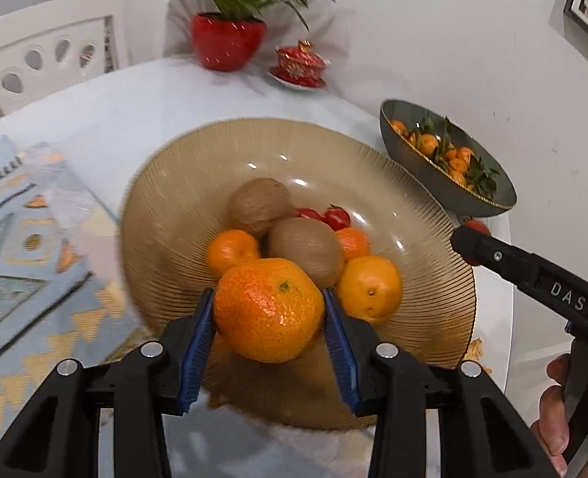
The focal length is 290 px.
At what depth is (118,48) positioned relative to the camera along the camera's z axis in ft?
1.492

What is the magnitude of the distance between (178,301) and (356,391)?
0.146m

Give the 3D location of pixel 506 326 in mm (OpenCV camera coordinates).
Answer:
(272, 113, 287)

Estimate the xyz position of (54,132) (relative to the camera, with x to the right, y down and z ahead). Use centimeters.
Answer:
(-31.8, -14.0, 27.4)

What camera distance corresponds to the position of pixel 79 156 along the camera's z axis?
0.262m

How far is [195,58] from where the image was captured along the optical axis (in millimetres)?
542

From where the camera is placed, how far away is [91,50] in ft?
1.338

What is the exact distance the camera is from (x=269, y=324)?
99mm

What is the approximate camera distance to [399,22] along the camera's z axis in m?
0.418

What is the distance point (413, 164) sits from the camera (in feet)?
1.132

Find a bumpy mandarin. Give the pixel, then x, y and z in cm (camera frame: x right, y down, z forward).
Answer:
(268, 308), at (-0.9, 2.4, 10.0)

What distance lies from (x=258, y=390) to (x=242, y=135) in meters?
0.217

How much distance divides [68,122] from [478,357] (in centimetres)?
58.3

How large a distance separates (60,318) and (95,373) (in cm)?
13.6

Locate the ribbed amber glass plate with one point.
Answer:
(191, 166)

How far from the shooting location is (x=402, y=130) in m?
0.430

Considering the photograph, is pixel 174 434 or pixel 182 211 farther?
pixel 182 211

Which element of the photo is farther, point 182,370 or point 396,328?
point 396,328

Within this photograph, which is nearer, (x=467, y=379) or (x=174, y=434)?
(x=467, y=379)
